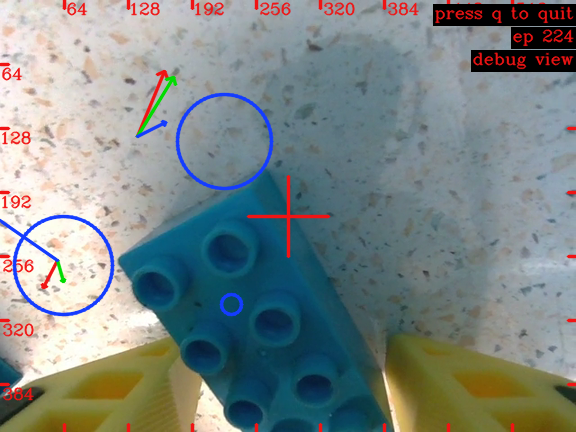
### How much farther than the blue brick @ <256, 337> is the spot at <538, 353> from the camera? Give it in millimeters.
26 mm.

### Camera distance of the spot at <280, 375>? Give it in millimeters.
71 mm.

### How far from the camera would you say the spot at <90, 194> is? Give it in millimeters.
86 mm.

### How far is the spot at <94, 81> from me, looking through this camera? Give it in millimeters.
77 mm.

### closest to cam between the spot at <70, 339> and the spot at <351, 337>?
The spot at <351, 337>.

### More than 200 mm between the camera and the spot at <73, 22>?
Nope.

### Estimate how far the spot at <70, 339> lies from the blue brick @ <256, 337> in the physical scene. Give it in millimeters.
71 mm.

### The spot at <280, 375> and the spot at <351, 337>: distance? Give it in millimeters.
17 mm.

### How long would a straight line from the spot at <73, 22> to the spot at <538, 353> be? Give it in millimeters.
133 mm.

